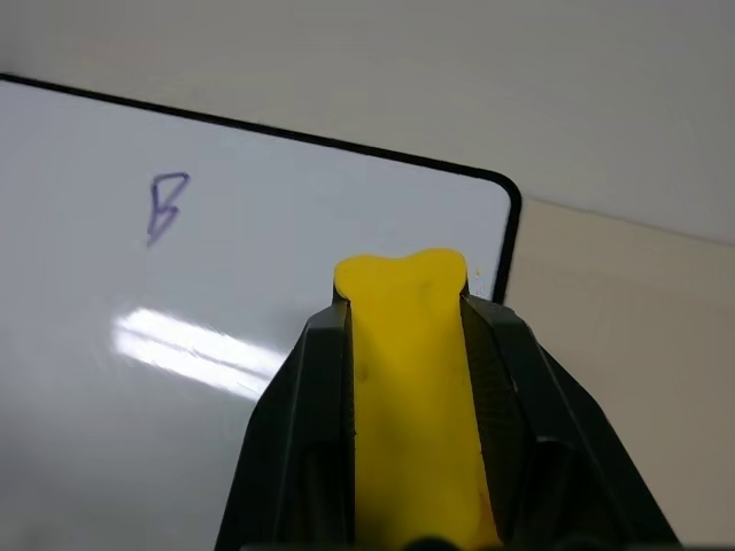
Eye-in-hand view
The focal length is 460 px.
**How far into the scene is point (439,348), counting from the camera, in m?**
Point (439,348) sits about 0.099 m away.

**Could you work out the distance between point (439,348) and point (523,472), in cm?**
The distance is about 3.6 cm.

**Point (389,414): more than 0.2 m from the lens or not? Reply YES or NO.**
NO

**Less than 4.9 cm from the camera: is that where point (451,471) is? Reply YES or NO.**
NO

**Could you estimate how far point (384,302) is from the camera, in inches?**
Roughly 4.1 in from the viewpoint.

